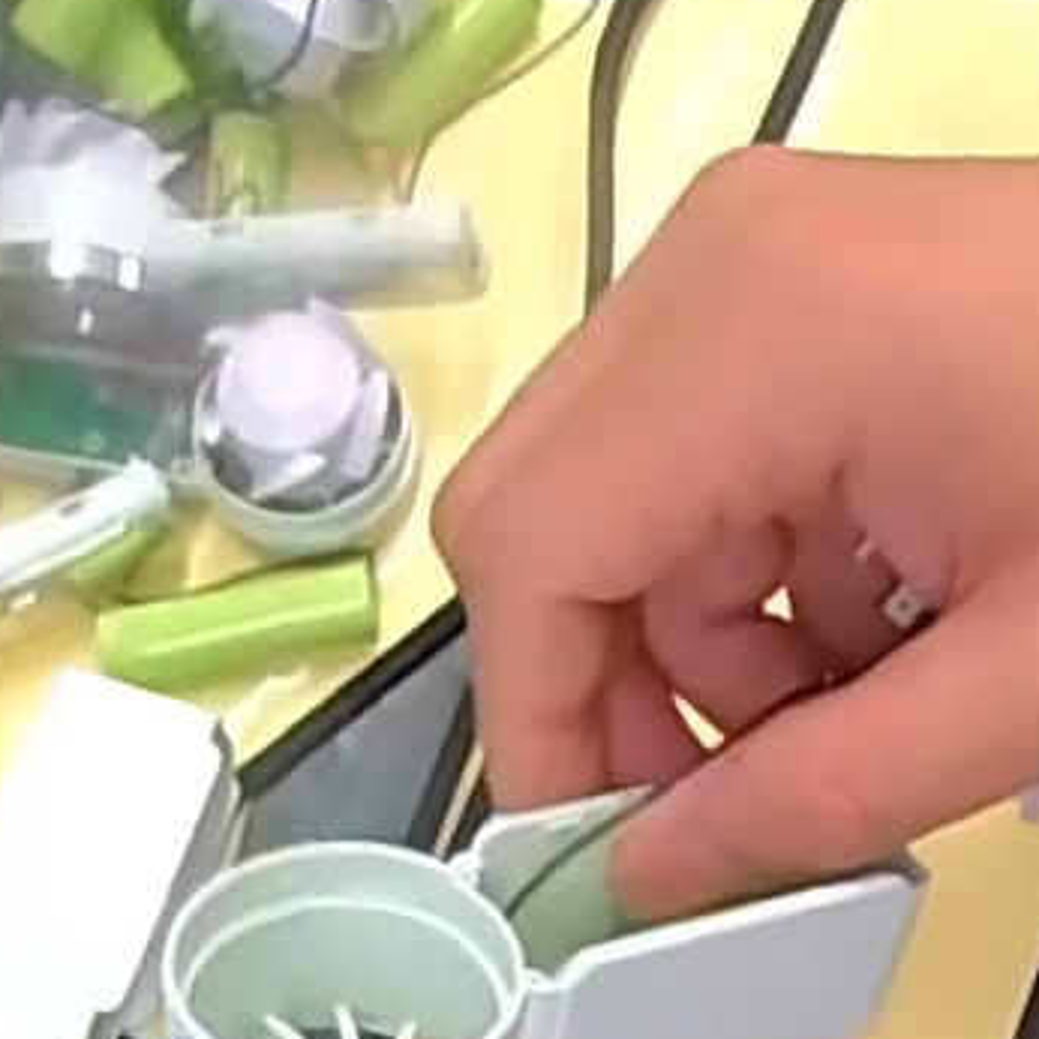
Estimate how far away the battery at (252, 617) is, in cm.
34.8
